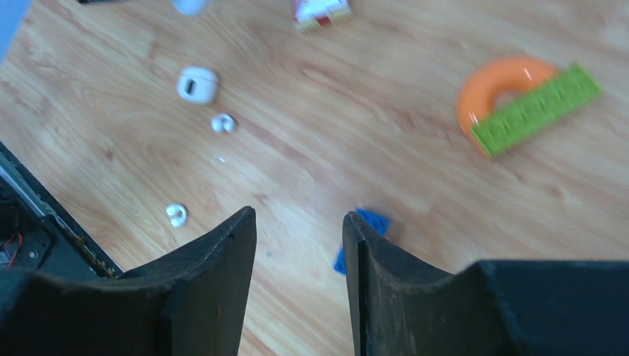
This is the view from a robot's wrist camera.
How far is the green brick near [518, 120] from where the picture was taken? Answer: The green brick near [518, 120] sits about 27.0 centimeters away.
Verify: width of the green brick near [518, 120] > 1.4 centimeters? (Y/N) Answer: Y
